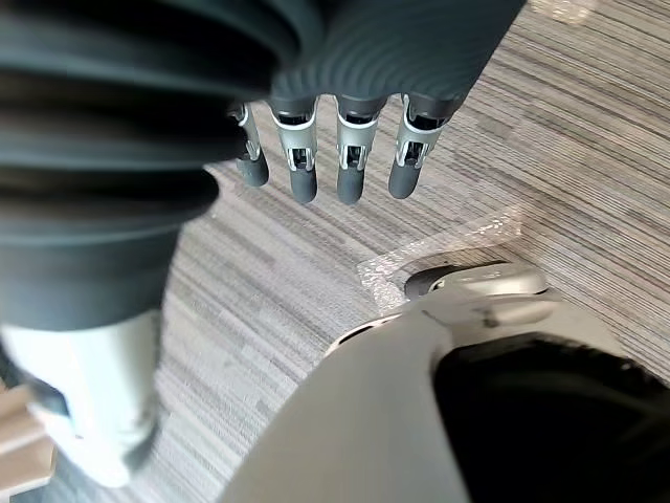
I'd like the distance from the camera to pixel (70, 39). Answer in cm. Tell me briefly.
Answer: Estimated at 4.2 cm.
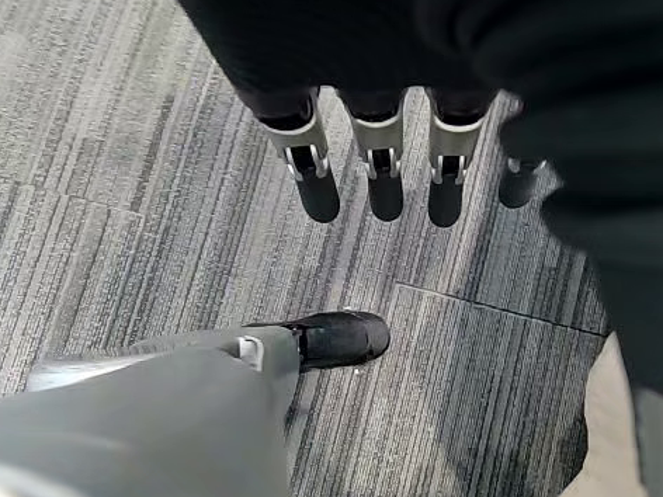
I'd like the distance from the camera to pixel (396, 473). Answer in cm. Tell me briefly.
Answer: Estimated at 51.7 cm.
